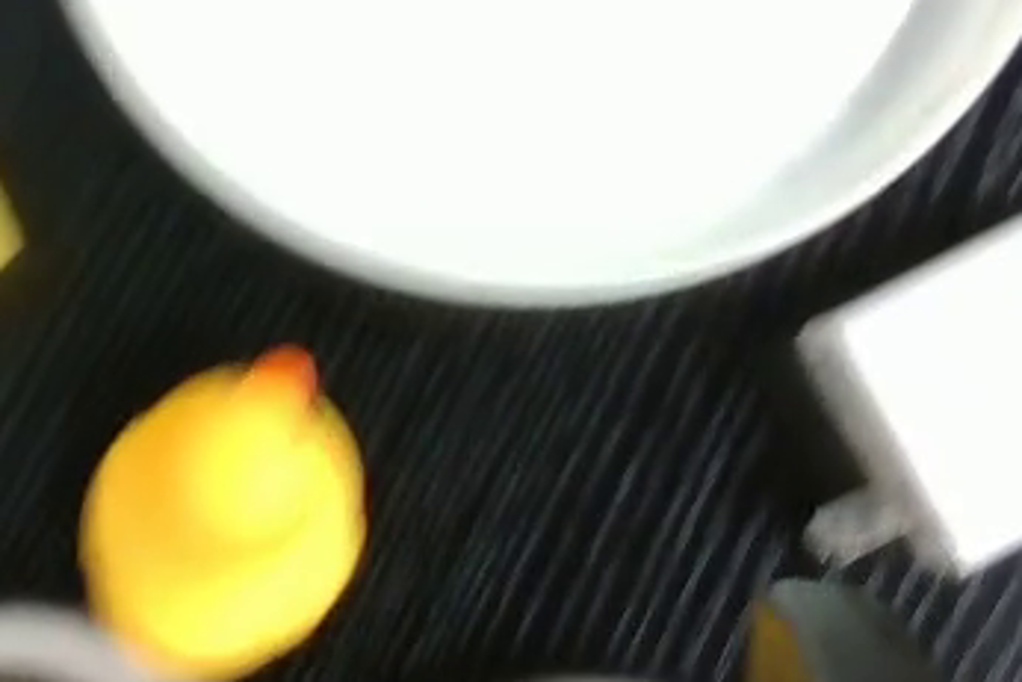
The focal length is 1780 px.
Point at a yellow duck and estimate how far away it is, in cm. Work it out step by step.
Location: (223, 521)
Edges: (158, 404), (291, 648)
Size in the image = √((291 - 158)² + (648 - 404)²) = 278 px
Physical size ≈ 5.0 cm
Distance = focal length · physical size / size in the image = 1780 · 5.0 / 278 = 32.0 cm
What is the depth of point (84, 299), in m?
0.35
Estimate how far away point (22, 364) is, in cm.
34.8
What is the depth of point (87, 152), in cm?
35.3
